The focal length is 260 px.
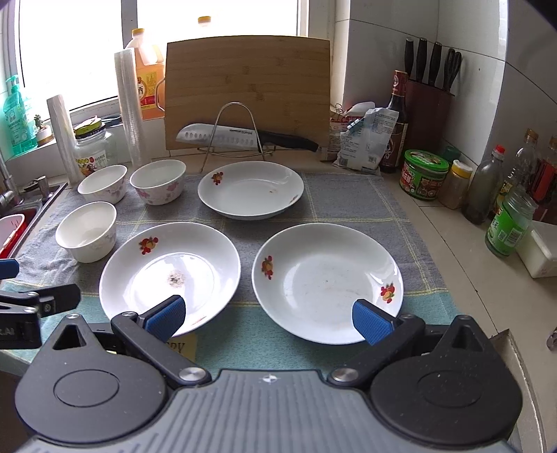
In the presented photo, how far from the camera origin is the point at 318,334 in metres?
0.254

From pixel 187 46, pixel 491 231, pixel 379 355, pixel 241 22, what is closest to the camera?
pixel 379 355

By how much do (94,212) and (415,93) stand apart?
677mm

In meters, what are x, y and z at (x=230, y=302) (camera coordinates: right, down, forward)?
(-0.045, 0.074, 0.296)

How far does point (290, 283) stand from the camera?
1.023ft

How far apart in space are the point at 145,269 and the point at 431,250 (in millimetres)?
435

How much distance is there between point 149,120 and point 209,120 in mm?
177

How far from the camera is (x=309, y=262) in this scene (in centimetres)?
33.6

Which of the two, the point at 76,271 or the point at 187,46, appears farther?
the point at 187,46

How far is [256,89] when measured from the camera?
0.468m

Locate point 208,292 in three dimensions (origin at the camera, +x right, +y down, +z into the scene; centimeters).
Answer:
(-7.2, 6.4, 29.6)

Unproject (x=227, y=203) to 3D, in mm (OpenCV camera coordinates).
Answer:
(-71, -61, 437)

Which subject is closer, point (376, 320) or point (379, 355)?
point (379, 355)

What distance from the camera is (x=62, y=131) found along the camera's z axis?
1.449 ft

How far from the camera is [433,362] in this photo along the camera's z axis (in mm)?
53

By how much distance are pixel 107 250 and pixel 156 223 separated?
9.9 cm

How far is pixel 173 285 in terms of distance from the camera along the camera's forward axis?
0.303m

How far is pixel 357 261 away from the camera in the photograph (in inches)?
13.06

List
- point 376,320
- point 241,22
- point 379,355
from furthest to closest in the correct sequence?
point 241,22, point 376,320, point 379,355

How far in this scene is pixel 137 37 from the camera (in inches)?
16.42

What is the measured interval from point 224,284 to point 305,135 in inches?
14.62

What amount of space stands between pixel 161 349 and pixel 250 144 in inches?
19.44

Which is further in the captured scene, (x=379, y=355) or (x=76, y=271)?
(x=76, y=271)
